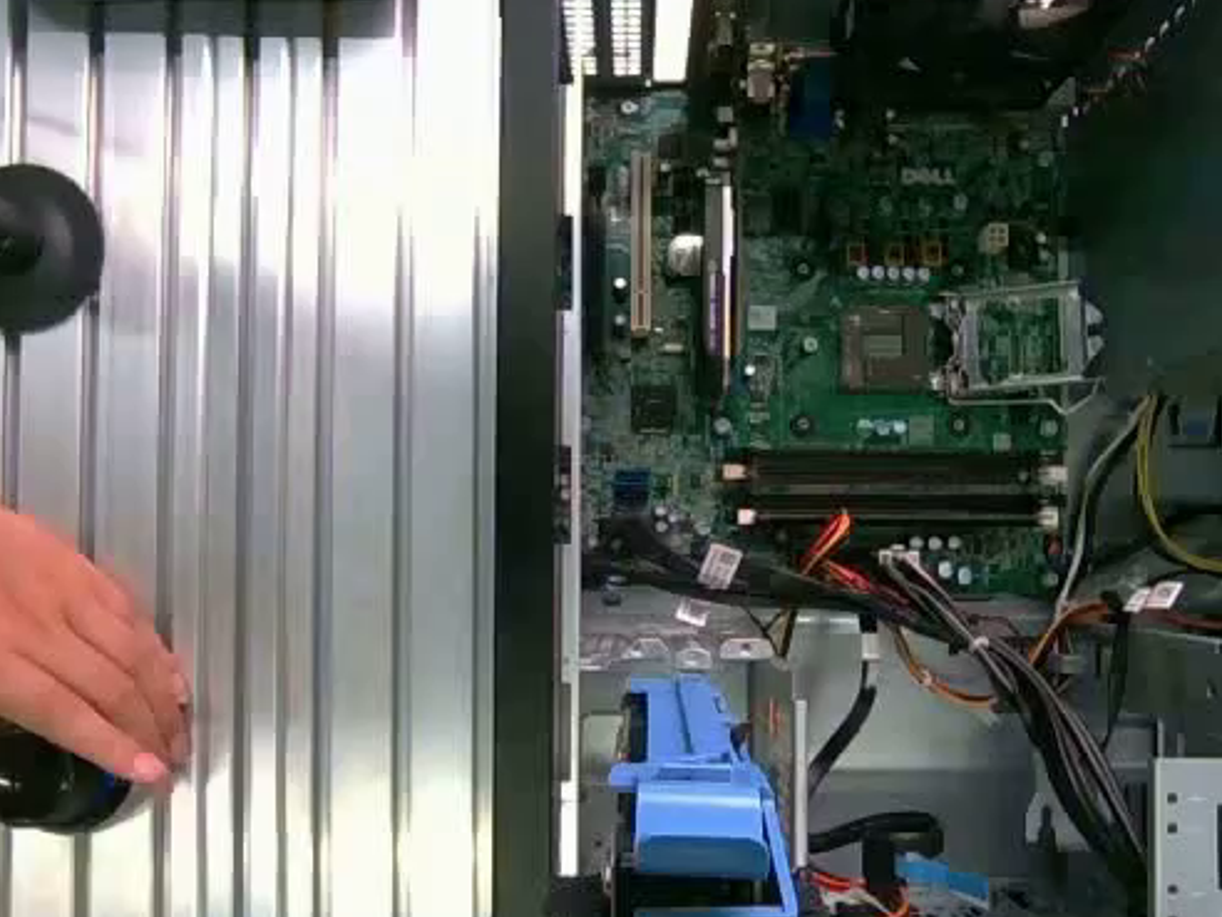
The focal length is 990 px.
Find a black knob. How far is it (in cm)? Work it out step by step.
Pixel: (48, 779)
Opposite edges: (35, 829), (72, 753)
Apparent span = √((72 - 35)² + (829 - 753)²) = 85 px
True span ≈ 3.5 cm
Depth = focal length · true span / apparent span = 990 · 3.5 / 85 = 40.8 cm
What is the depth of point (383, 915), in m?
0.48
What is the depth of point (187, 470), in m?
0.49
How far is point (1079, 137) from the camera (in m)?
0.46
